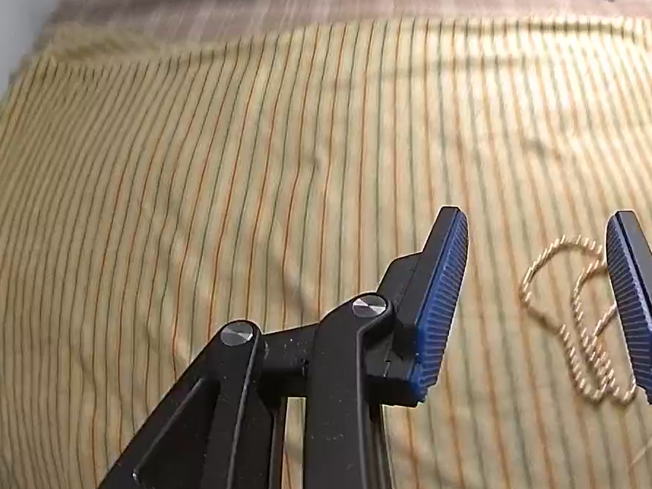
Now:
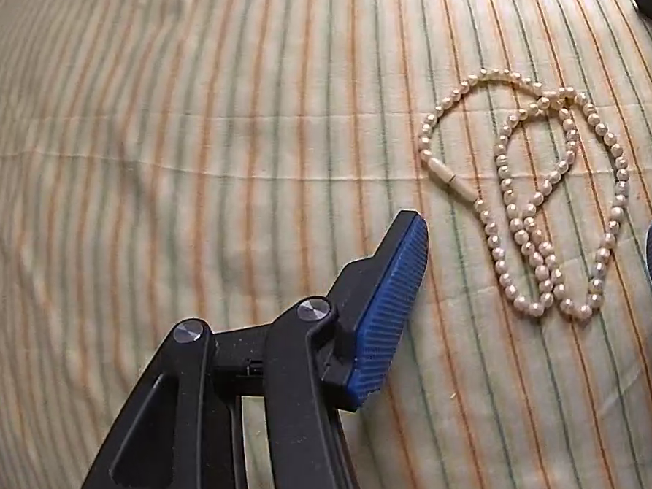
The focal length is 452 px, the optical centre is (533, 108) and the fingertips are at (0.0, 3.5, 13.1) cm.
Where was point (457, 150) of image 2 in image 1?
[546, 295]
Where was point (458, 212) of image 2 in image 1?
[548, 336]
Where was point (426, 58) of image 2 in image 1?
[522, 228]
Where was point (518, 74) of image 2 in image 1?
[586, 240]
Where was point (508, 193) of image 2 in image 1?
[581, 323]
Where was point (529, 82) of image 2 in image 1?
[594, 246]
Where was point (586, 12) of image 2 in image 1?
[632, 190]
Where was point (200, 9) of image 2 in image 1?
[335, 168]
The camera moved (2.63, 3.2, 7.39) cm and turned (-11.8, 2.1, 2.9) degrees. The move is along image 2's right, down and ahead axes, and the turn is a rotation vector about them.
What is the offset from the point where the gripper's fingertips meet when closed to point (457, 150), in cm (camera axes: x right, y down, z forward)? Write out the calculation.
Match in image 1: (546, 295)
Lens distortion: small
With the camera's turn undone = (546, 295) rotated by (11.8, -2.1, -2.9) degrees = (536, 193)
Parallax in x = 536 − 457 = 79 px
Pixels from centre = 536 − 533 = 3 px
Depth = (focal length × move right − pixels from centre × move ahead) ÷ parallax = (452 × 2.63 − 3 × 7.39) ÷ 79 = (1188.76 − 22.17) ÷ 79 = 1166.59 ÷ 79 = 14.8 cm
Right of the camera = (x − centre x) × depth ÷ focal length = (457 − 533) × 14.8 ÷ 452 = -2.5 cm
Down from the camera = (y − centre y) × depth ÷ focal length = (150 − 108) × 14.8 ÷ 452 = 1.4 cm
Offset = (right, down, depth) − fingertips = (-2.5, 1.4, 14.8) − (0.0, 3.5, 13.1) = (-2.5, -2.1, 1.7) cm
Would closing now pinch that exact spot? no
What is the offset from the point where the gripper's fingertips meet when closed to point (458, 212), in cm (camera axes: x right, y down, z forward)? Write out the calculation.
Match in image 1: (548, 336)
Lens distortion: too large to triangulate
Depth ≈ 13.3 cm
Right of the camera = (x − centre x) × depth ÷ focal length = (458 − 533) × 13.3 ÷ 452 = -2.2 cm
Down from the camera = (y − centre y) × depth ÷ focal length = (212 − 108) × 13.3 ÷ 452 = 3.1 cm
Offset = (right, down, depth) − fingertips = (-2.2, 3.1, 13.3) − (0.0, 3.5, 13.1) = (-2.2, -0.4, 0.2) cm
Would closing now pinch that exact spot? maybe
